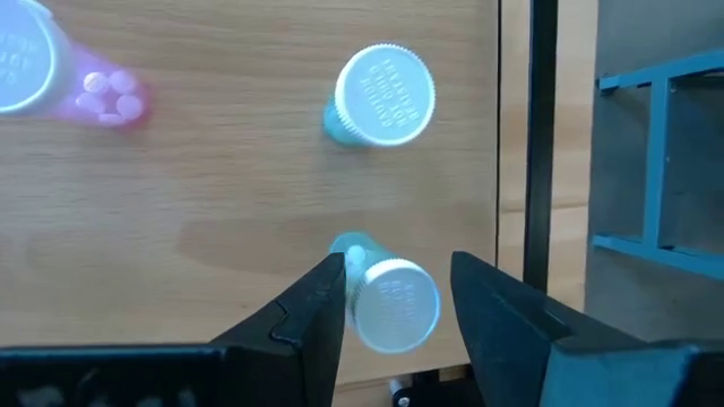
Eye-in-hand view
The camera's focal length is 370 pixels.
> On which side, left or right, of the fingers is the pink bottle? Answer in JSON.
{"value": "left"}
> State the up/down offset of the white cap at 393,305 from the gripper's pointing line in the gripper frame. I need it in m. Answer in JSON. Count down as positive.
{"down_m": 0.004}
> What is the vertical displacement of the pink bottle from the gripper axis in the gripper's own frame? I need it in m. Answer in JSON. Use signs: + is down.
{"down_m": -0.052}
